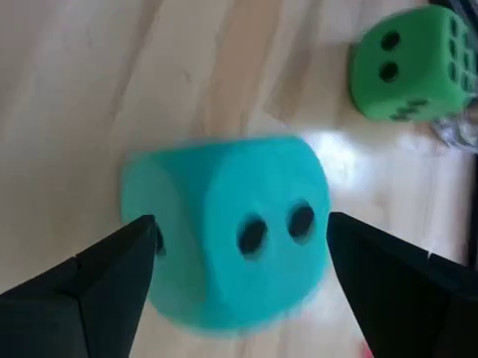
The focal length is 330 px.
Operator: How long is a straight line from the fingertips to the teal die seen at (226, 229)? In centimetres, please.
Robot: 1.7 cm.
